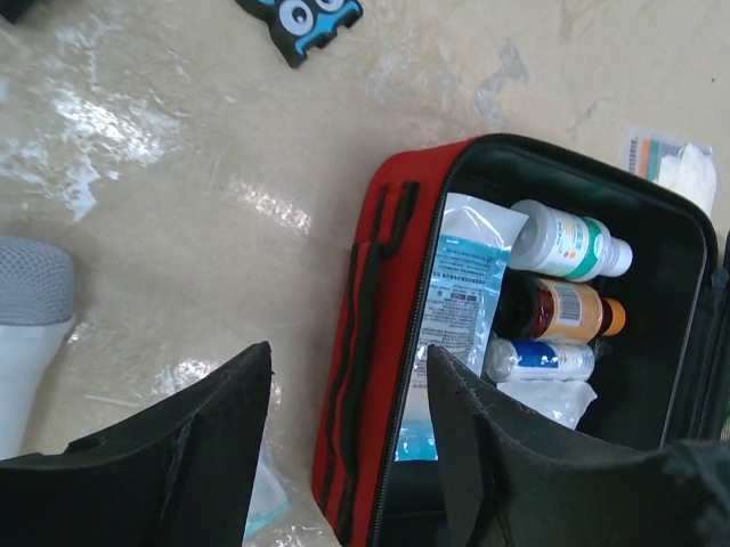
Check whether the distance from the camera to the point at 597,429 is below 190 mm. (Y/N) N
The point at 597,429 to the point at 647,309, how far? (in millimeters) 101 mm
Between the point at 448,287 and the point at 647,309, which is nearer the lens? the point at 448,287
